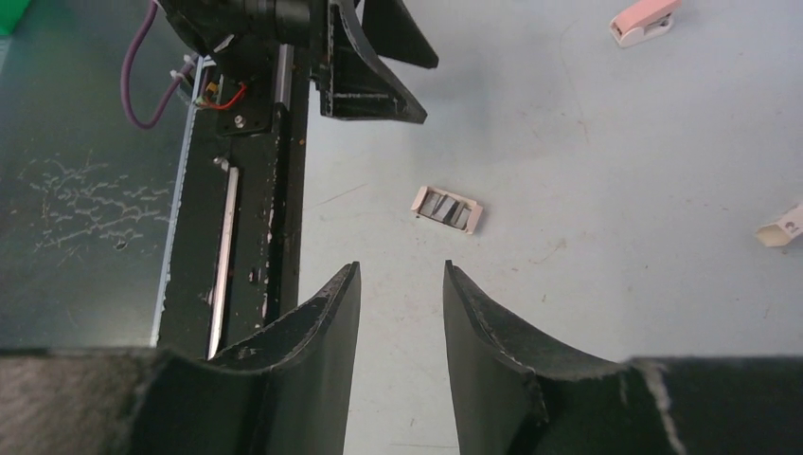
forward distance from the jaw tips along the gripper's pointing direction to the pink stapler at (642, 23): 35.1 centimetres.
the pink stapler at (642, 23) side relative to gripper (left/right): Right.
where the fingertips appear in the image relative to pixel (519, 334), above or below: Above.
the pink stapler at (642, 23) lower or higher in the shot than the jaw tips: Higher.
